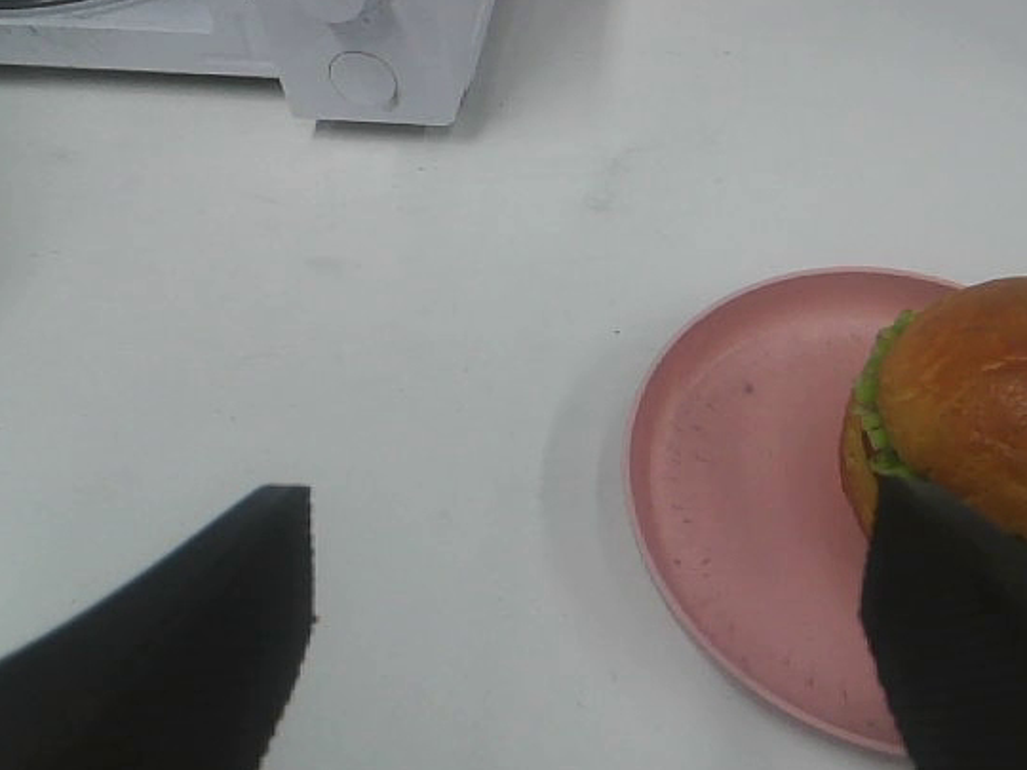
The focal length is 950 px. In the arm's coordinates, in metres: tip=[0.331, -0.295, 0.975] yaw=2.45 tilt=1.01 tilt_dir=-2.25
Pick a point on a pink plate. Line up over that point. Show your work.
Pink plate: pixel (742, 491)
Where the gripper would land: below the image
Offset right in the image ≈ 0.064 m
Offset up in the image ≈ 0.126 m
Image right, in the arm's axes = (cos(yaw), sin(yaw)) = (cos(2.45), sin(2.45)) = (-0.770, 0.638)
Image up, in the arm's axes = (-sin(yaw), cos(yaw)) = (-0.638, -0.770)
Move = offset right · image right + offset up · image up = 0.064 · (-0.770, 0.638) + 0.126 · (-0.638, -0.770) = (-0.130, -0.056) m
Goal = tip + move = (0.331, -0.295) + (-0.130, -0.056) = (0.201, -0.351) m
Length of the move = √((-0.130)² + (-0.056)²) = 0.142 m
Already lined up (within 0.02 m)? 0.142 ≥ 0.02, so no
